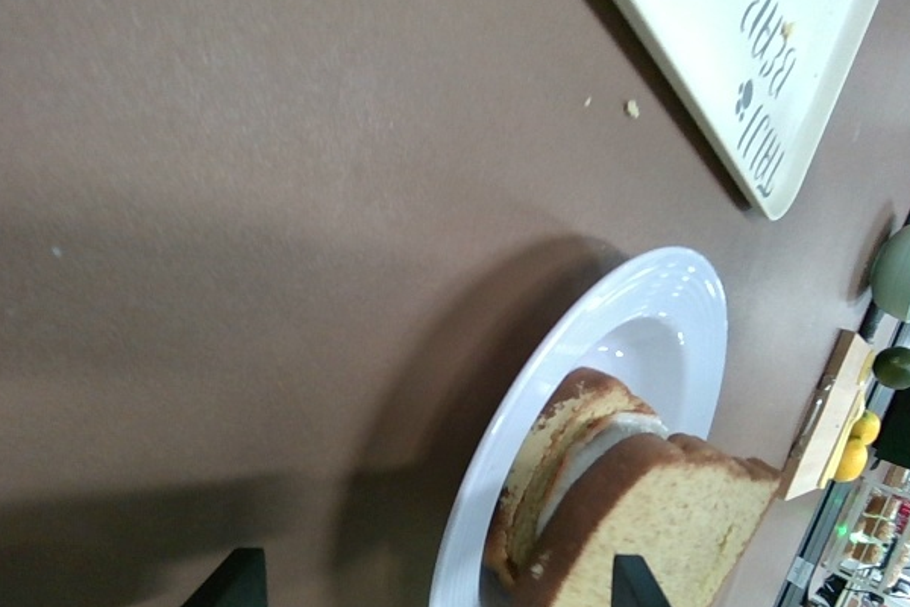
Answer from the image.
What sign is the bread at (672, 501)'s horizontal offset from centre if leftward counts as positive, negative or positive? Answer: Negative.
If the robot shifts sideways to the camera's left, does it go away from or toward the bread at (672, 501)? Answer: Away from.
